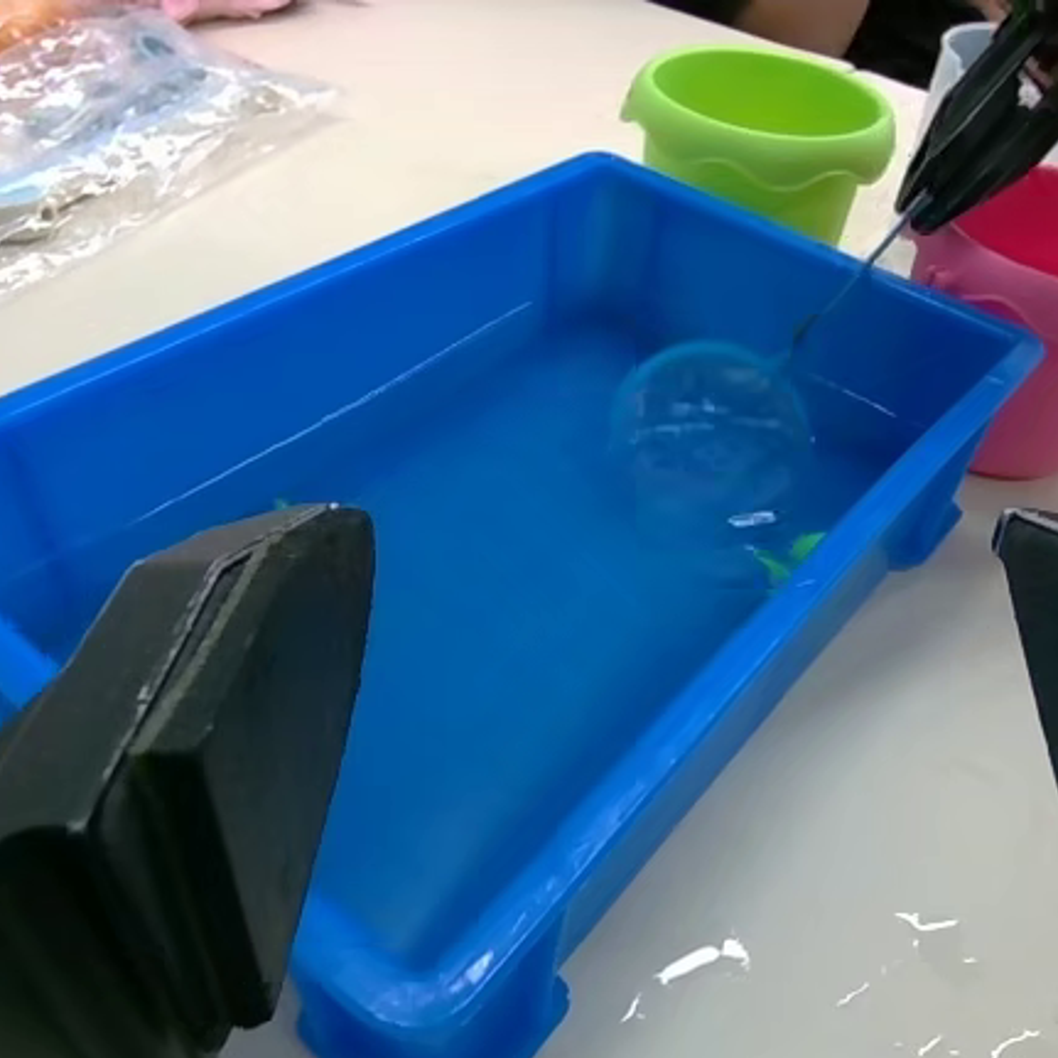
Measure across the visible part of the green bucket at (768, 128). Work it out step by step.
Real size: about 11.1 cm
Edge pixels: (640, 74), (879, 175)
Size in pixels = sqrt((879 - 640)^2 + (175 - 74)^2) = 259 px
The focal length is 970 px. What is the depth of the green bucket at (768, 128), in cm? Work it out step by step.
Depth = focal length * real size / size in pixels = 970 * 11.1 / 259 = 41.6 cm
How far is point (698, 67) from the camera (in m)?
0.440
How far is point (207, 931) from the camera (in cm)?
6.4
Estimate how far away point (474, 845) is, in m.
0.243
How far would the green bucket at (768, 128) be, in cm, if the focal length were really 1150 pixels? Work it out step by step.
Depth = focal length * real size / size in pixels = 1150 * 11.1 / 259 = 49.3 cm
